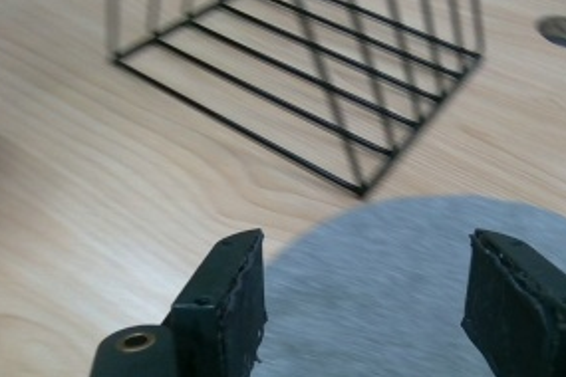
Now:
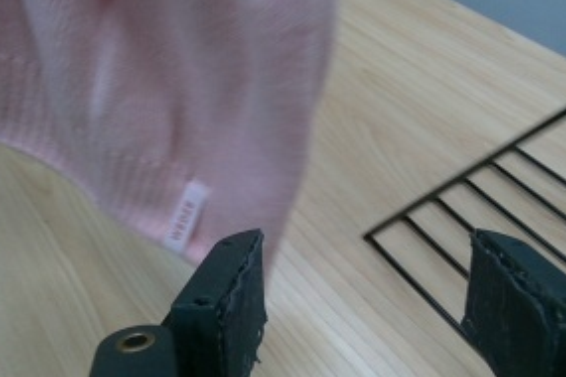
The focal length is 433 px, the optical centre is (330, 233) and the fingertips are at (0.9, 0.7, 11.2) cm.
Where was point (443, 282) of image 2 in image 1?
[201, 86]
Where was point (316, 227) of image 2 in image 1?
[44, 56]
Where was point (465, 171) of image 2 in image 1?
out of view
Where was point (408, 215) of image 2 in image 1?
[162, 40]
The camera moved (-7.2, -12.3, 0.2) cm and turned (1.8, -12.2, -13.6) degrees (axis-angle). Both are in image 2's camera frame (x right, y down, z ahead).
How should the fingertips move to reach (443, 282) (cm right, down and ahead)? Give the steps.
Match in image 1: (201, 86)
Lens distortion: small
Corrected for the turn = (201, 86) rotated by (-1.8, 12.2, 13.6) degrees = (331, 91)
Shift in y = 91 - 282 = -191 px
Pixels from centre = 91 - 233 = -142 px
Depth = (focal length * move down - pixels from centre * move ahead) / shift = (433 * (-12.3) - (-142) * 0.2) / (-191) = (-5325.9 - (-28.4)) / (-191) = -5297.5 / (-191) = 27.7 cm
Right of the camera = (x - centre x) * depth / focal length = (443 - 330) * 27.7 / 433 = 7.2 cm
Down from the camera = (y - centre y) * depth / focal length = (282 - 233) * 27.7 / 433 = 3.1 cm
From the fingertips = (right, down, depth) - fingertips = (7.2, 3.1, 27.7) - (0.9, 0.7, 11.2) = (6.3, 2.4, 16.5) cm
Between the fingers? no
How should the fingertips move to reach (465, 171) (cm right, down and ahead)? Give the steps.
Match in image 1: out of view, so can't triangulate
Depth by eye ~ 33.1 cm
Right of the camera = (x - centre x) * depth / focal length = (465 - 330) * 33.1 / 433 = 10.3 cm
Down from the camera = (y - centre y) * depth / focal length = (171 - 233) * 33.1 / 433 = -4.7 cm
From the fingertips = (right, down, depth) - fingertips = (10.3, -4.7, 33.1) - (0.9, 0.7, 11.2) = (9.4, -5.4, 21.9) cm
Between the fingers? no
